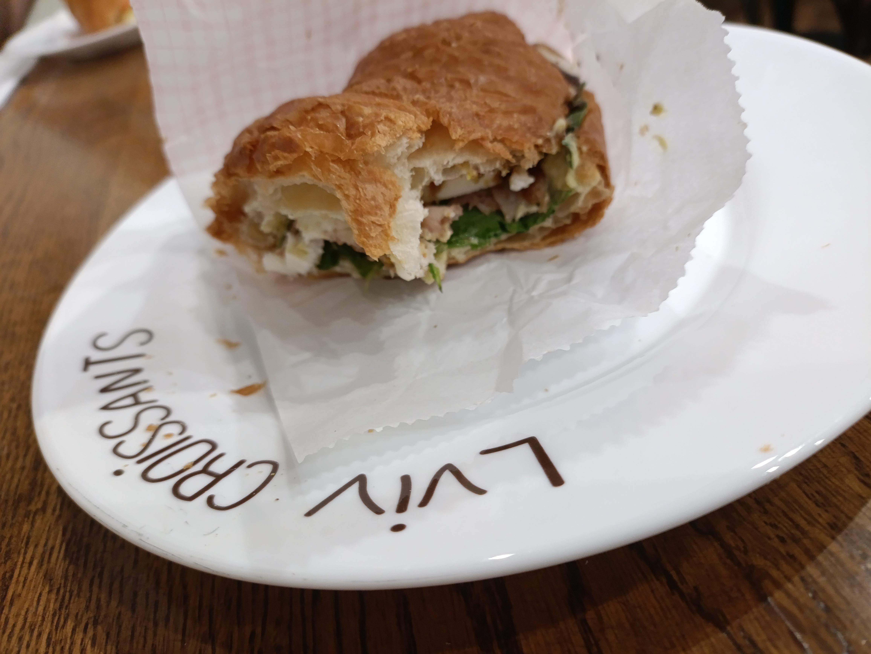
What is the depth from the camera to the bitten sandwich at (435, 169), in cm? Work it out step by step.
Edges: (208, 233), (584, 84)
Physical size across the line of sight ≈ 13.8 cm
Size in pixels = √((584 - 208)² + (233 - 84)²) = 404 px
Focal length ≈ 630 px
Distance from the camera = focal length × physical size / size in pixels = 630 × 13.8 / 404 = 21.5 cm
